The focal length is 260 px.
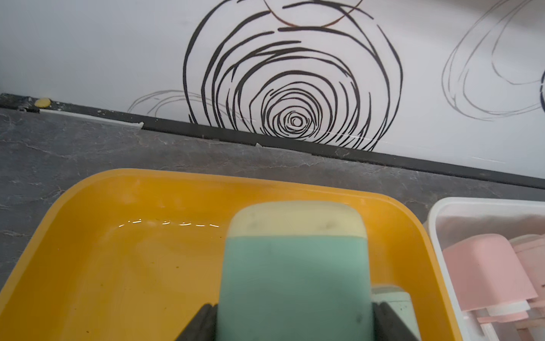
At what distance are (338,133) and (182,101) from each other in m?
0.244

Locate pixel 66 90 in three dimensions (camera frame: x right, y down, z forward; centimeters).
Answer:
(-28.7, -10.6, 38.5)

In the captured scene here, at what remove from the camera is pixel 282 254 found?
0.088 m

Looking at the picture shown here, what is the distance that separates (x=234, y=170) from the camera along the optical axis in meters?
0.353

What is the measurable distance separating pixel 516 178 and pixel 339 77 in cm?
40.6

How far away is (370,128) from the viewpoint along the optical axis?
0.404 m

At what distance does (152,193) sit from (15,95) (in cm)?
30.0

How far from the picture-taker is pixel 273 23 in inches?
11.75

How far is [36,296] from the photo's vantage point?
0.214m

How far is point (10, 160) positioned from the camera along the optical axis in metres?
0.320

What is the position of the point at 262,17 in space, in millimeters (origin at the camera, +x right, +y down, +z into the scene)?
(-10, -165, 295)

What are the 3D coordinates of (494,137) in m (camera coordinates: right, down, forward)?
(0.375, -0.052, 0.399)

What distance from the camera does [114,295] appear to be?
25.9 cm

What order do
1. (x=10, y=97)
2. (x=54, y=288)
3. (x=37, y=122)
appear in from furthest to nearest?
(x=10, y=97) > (x=37, y=122) > (x=54, y=288)

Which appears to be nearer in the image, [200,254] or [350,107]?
[200,254]

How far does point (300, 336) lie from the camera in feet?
0.267

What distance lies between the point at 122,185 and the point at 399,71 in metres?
0.350

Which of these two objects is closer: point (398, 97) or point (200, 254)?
point (200, 254)

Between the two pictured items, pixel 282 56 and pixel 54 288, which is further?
pixel 282 56

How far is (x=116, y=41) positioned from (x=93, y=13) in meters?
0.032

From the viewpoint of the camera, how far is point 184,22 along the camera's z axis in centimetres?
30.6

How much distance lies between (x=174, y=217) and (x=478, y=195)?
0.454m

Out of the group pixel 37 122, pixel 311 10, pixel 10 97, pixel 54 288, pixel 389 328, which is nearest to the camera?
pixel 389 328
